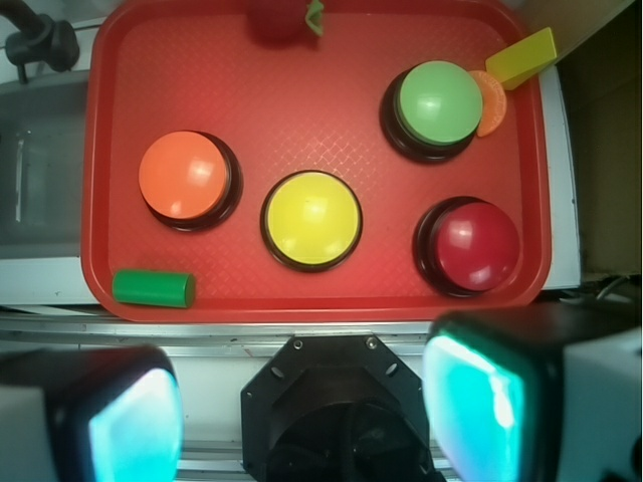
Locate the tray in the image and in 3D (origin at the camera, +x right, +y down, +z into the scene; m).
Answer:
[301, 80], at (-0.003, -0.153, 0.303)

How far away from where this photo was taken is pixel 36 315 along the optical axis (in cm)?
29.0

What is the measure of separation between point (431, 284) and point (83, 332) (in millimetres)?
312

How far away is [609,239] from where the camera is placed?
27.7 cm

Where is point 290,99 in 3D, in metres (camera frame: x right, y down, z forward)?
(-0.013, -0.134, 0.301)

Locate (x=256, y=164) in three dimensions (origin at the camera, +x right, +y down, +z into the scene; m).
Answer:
(-0.044, -0.073, 0.298)

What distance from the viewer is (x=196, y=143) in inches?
10.13

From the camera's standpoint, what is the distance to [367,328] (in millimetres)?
284

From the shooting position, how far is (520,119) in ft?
0.993

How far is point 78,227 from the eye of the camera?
295mm

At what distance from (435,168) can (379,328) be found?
153mm

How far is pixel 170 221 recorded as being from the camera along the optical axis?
0.266 m

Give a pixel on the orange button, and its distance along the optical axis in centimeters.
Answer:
(184, 175), 25.5 centimeters

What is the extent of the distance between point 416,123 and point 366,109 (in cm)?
5.4

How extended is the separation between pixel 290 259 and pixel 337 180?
0.074 m

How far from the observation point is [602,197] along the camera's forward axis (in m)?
0.281
